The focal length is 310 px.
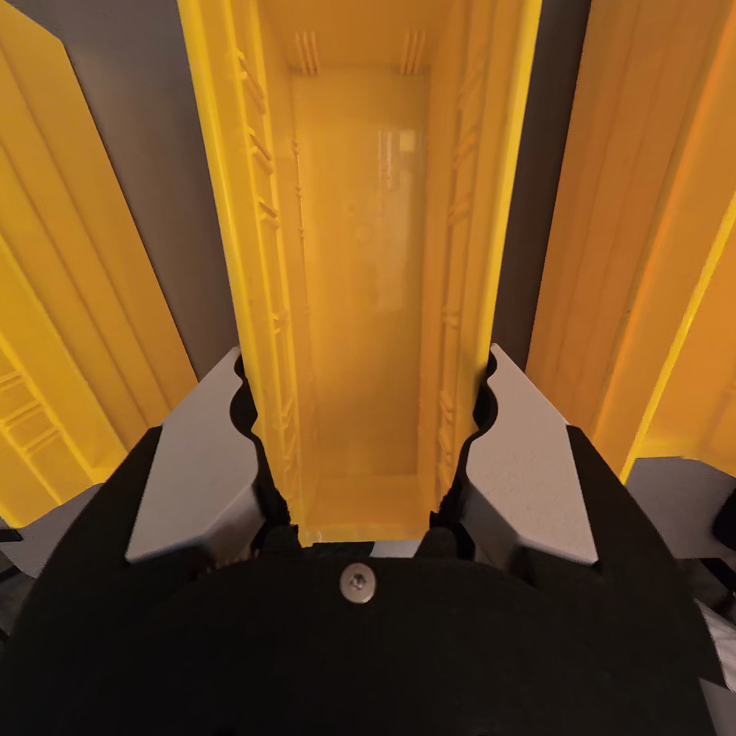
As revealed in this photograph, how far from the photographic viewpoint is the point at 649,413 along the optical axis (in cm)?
13.2

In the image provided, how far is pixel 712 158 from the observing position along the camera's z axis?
102 millimetres

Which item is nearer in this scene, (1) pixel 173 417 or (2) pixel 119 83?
(1) pixel 173 417

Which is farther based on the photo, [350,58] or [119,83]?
[119,83]

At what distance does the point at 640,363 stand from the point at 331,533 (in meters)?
0.19

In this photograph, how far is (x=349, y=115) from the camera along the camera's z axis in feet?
0.56

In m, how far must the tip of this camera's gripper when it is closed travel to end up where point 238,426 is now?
0.08

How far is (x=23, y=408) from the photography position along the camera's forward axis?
8.26 inches

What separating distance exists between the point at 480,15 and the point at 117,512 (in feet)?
0.62

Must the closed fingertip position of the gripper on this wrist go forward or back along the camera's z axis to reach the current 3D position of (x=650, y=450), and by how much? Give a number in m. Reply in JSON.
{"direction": "forward", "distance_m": 0.060}

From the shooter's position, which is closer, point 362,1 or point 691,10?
point 691,10

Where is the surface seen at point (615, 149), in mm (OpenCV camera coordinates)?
(118, -104, 147)

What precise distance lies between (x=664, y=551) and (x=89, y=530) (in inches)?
4.38

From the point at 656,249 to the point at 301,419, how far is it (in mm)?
191

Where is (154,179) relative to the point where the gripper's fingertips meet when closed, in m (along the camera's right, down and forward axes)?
(-0.141, -0.110, 0.052)

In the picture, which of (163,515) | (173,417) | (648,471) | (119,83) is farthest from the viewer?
(648,471)

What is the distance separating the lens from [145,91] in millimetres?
184

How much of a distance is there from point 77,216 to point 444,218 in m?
0.20

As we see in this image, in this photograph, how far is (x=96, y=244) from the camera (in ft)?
0.58

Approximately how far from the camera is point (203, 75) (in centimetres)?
9.5

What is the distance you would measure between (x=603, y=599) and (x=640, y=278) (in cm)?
13.4

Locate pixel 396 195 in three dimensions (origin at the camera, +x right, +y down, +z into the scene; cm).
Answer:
(1.7, -10.2, 18.3)

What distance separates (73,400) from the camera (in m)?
0.24

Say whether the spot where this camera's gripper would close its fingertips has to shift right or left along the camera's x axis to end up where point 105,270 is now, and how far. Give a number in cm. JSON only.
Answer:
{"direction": "left", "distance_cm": 15.4}

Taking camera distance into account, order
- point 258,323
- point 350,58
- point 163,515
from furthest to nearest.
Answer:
1. point 350,58
2. point 258,323
3. point 163,515

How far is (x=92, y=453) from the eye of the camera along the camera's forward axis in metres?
0.25

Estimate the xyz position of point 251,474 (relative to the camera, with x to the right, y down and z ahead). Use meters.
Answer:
(-0.027, 0.025, 0.072)
